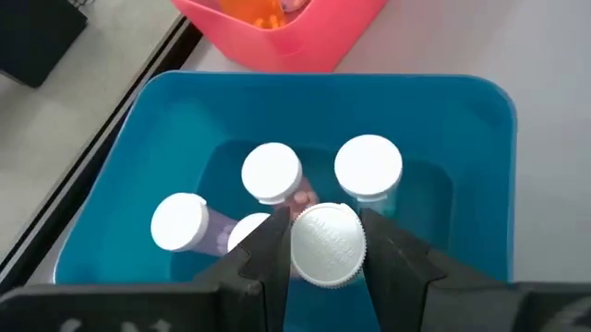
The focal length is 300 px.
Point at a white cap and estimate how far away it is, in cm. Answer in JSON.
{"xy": [367, 160], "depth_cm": 11.9}
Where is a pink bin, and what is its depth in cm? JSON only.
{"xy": [307, 46], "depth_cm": 17.6}
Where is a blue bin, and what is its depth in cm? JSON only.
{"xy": [204, 115], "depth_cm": 19.9}
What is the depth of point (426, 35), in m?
0.210
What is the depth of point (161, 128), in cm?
18.4
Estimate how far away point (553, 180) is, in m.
0.153
